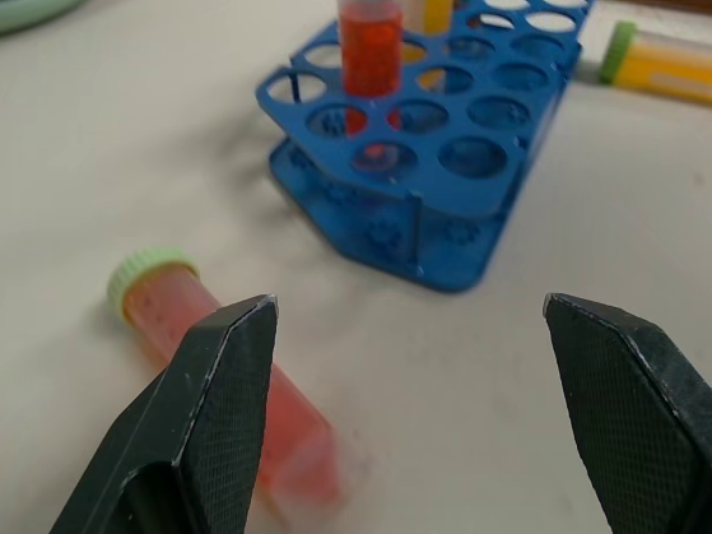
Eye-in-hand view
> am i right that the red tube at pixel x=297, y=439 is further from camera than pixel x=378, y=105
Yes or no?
No.
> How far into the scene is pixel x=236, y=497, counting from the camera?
7.4 centimeters.
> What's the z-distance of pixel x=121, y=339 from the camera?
19.9 centimeters.
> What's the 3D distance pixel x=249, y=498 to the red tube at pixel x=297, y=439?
6.8 centimeters.
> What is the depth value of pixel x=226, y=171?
26.7 centimeters.
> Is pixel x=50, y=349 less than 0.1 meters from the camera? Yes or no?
No.
